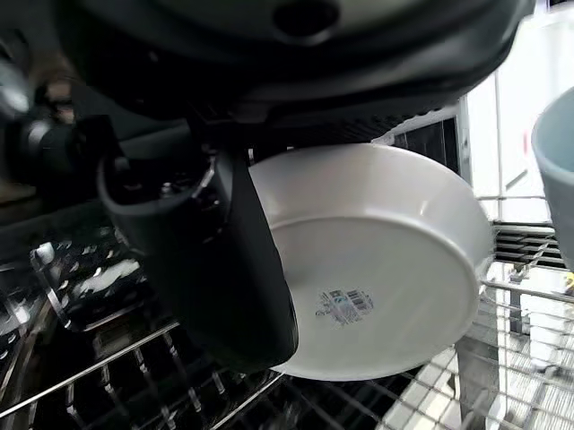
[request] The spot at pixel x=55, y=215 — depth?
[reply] 6.3 inches.
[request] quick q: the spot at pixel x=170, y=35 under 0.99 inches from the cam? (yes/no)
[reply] No.
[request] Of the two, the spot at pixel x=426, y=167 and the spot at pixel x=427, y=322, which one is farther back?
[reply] The spot at pixel x=427, y=322.
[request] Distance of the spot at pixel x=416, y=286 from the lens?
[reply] 4.9 inches.
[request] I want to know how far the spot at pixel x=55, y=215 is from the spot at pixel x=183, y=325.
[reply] 5.5 inches.
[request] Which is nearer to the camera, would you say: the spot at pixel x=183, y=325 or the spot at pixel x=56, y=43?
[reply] The spot at pixel x=183, y=325.
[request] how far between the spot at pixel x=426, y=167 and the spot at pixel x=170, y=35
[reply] 3.9 inches.
